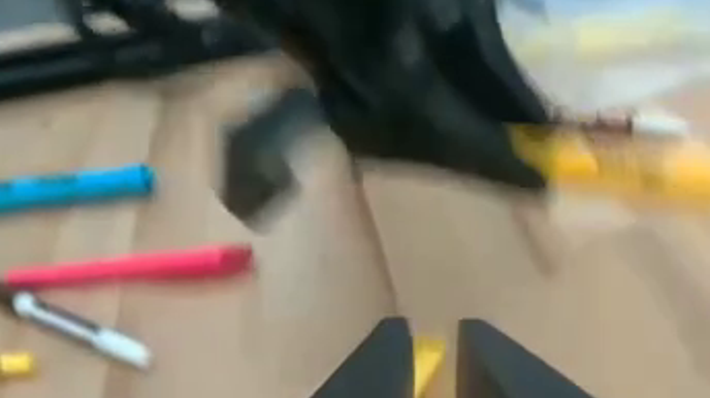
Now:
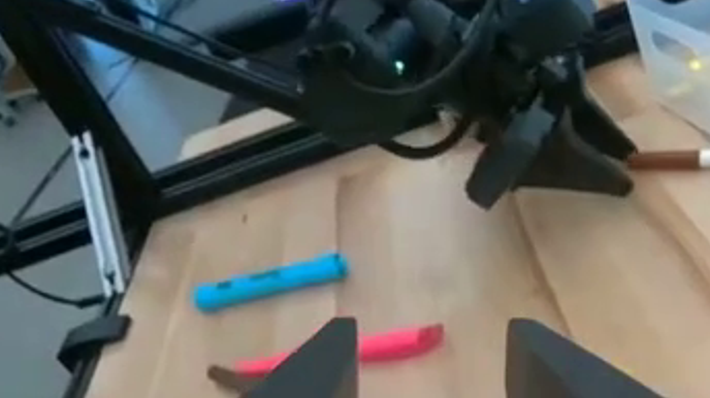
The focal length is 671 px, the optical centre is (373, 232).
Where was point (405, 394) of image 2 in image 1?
[199, 317]
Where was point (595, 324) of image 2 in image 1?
[414, 260]
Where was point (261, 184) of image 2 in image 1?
[73, 91]
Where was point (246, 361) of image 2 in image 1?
[18, 271]
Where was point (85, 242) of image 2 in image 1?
out of view
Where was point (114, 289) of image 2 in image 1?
out of view
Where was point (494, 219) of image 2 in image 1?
[325, 151]
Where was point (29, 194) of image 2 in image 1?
out of view
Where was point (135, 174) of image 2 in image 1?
out of view
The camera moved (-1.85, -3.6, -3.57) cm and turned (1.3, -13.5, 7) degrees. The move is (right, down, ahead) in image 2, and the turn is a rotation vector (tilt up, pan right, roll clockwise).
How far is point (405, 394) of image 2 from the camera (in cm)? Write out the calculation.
In image 1: (199, 317)
Lens distortion: small
Without the rotation = (199, 317) rotated by (-1.3, 13.5, -7) degrees = (372, 340)
Parallax in y = 340 - 394 = -54 px
Pixels from centre = 340 - 232 = 108 px
Depth = (focal length × move down - pixels from centre × move ahead) / parallax = (671 × (-3.6) - 108 × (-3.57)) / (-54) = (-2415.6 - (-385.56)) / (-54) = -2030.04 / (-54) = 37.6 cm
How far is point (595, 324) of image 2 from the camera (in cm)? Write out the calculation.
In image 1: (414, 260)
Lens distortion: small
Without the rotation = (414, 260) rotated by (-1.3, 13.5, -7) degrees = (582, 261)
Parallax in y = 261 - 324 = -63 px
Pixels from centre = 261 - 232 = 29 px
Depth = (focal length × move down - pixels from centre × move ahead) / parallax = (671 × (-3.6) - 29 × (-3.57)) / (-63) = (-2415.6 - (-103.53)) / (-63) = -2312.07 / (-63) = 36.7 cm
